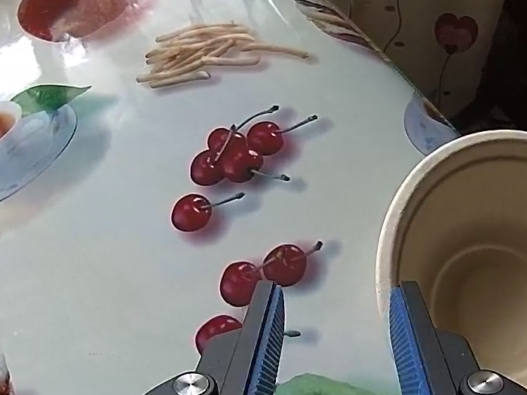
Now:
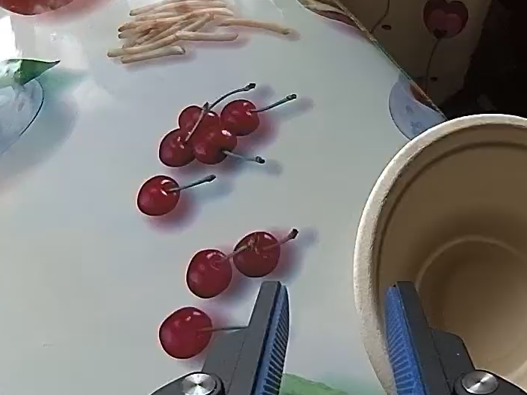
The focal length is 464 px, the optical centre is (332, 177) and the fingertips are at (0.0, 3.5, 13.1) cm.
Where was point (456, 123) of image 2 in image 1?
[468, 139]
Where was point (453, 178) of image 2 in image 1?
[466, 190]
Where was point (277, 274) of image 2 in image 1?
[303, 283]
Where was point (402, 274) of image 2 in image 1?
[416, 278]
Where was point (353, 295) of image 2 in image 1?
[376, 300]
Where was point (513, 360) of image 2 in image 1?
[524, 360]
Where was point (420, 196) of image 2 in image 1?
[435, 208]
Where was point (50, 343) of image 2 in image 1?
[93, 351]
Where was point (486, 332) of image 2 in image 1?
[498, 334]
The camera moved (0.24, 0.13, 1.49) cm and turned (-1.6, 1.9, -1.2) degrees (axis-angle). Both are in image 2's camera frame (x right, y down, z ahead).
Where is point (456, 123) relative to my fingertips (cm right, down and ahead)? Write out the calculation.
Match in image 1: (468, 139)
Lens distortion: small
Corrected for the turn = (468, 139) rotated by (1.6, -1.9, 1.2) degrees = (453, 129)
Disparity in y = 129 - 123 = 6 px, too small to triangulate
Depth ≈ 16.4 cm
Right of the camera = (x - centre x) × depth / focal length = (456 - 332) × 16.4 / 464 = 4.4 cm
Down from the camera = (y - centre y) × depth / focal length = (123 - 177) × 16.4 / 464 = -1.9 cm
Offset = (right, down, depth) - fingertips = (4.4, -1.9, 16.4) - (0.0, 3.5, 13.1) = (4.4, -5.4, 3.3) cm
Is that point where the fingertips would close? no
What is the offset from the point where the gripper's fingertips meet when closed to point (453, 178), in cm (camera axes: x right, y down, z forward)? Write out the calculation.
Match in image 1: (466, 190)
Lens distortion: small
Corrected for the turn = (466, 190) rotated by (1.6, -1.9, 1.2) degrees = (449, 180)
Disparity in x = 449 - 453 = -4 px, too small to triangulate
Depth ≈ 17.3 cm
Right of the camera = (x - centre x) × depth / focal length = (453 - 332) × 17.3 / 464 = 4.5 cm
Down from the camera = (y - centre y) × depth / focal length = (178 - 177) × 17.3 / 464 = 0.0 cm
Offset = (right, down, depth) - fingertips = (4.5, 0.0, 17.3) - (0.0, 3.5, 13.1) = (4.5, -3.5, 4.2) cm
Is that point where the fingertips would close? no
